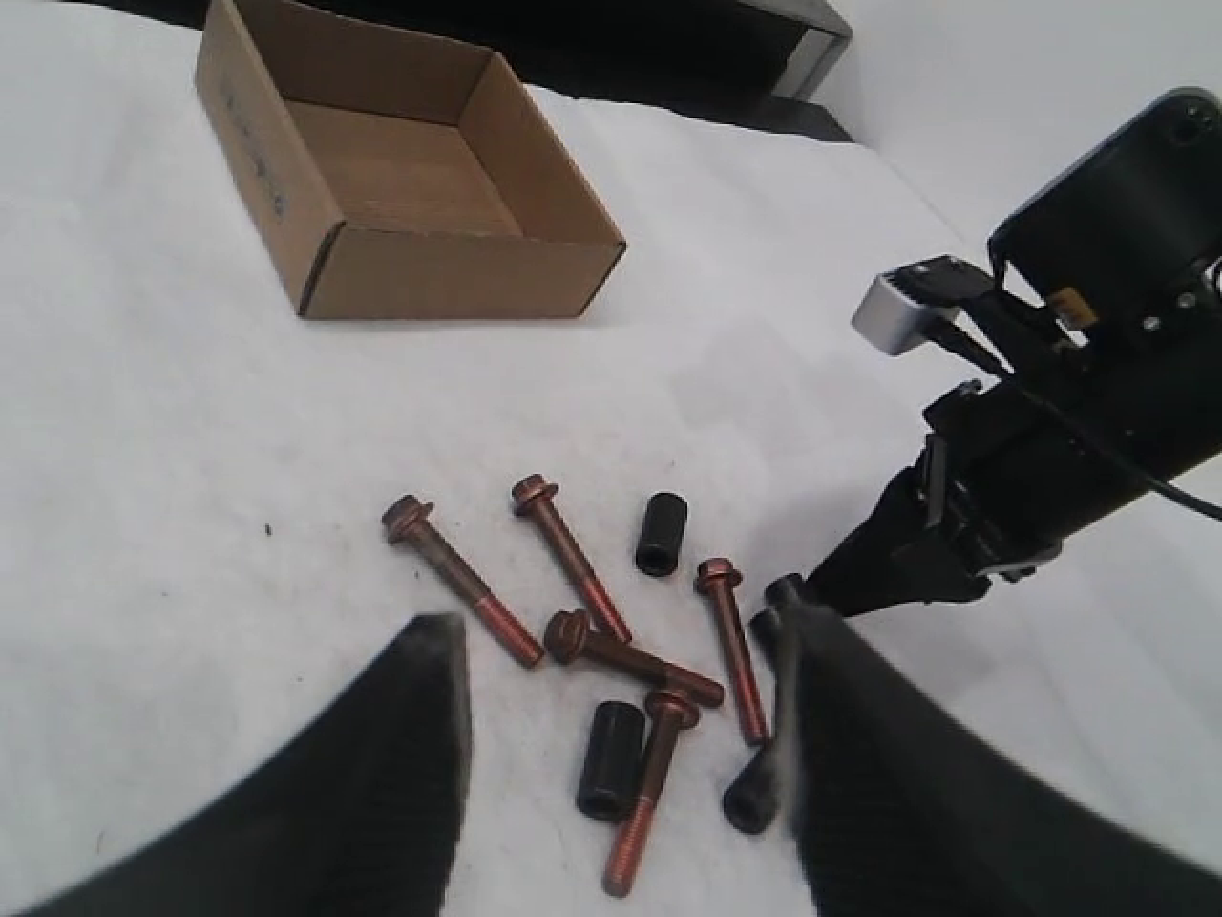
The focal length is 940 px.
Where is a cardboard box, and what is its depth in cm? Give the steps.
Location: (411, 190)
Edge pixels: (226, 160), (573, 160)
Apparent span = 573 - 226 = 347 px
Real span ~ 15.8 cm
Depth = focal length * real span / apparent span = 940 * 15.8 / 347 = 42.8 cm
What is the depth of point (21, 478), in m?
0.280
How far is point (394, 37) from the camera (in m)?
0.463
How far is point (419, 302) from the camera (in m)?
0.403
